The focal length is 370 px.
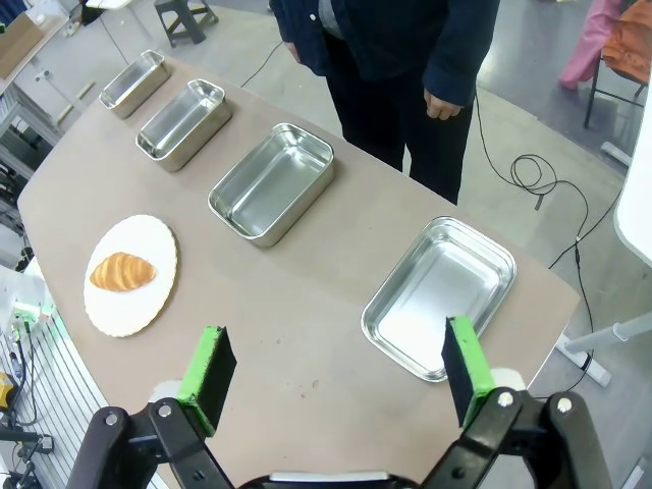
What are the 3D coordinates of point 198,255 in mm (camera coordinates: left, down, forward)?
(195, -1, 571)

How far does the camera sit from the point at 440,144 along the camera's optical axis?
814mm

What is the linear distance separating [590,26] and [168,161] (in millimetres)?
1702

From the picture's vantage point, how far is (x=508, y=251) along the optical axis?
1.508ft

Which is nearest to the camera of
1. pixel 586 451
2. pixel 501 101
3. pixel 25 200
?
pixel 586 451

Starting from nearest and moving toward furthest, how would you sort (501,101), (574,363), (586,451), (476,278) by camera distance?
(586,451)
(476,278)
(574,363)
(501,101)

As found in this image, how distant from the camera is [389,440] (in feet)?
1.307

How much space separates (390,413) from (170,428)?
37.9 cm

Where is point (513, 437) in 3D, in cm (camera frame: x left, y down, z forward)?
(-5.2, 4.9, 8.3)

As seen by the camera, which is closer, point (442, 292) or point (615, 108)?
point (442, 292)

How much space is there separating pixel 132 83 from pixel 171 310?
0.558m

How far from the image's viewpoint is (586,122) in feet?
4.626

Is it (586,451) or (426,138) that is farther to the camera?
(426,138)

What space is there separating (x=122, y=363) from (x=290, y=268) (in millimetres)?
323

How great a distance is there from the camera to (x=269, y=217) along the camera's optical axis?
0.564 meters

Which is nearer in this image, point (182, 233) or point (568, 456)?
point (568, 456)

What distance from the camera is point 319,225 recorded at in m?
0.540

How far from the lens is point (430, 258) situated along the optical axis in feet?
1.563

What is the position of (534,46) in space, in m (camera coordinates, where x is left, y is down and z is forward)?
(-1.312, -1.285, 1.755)

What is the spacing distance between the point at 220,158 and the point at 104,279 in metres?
0.292

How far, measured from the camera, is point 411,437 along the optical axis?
0.392m

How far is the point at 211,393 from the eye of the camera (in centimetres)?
11.3

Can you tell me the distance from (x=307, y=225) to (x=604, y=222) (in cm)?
142.5
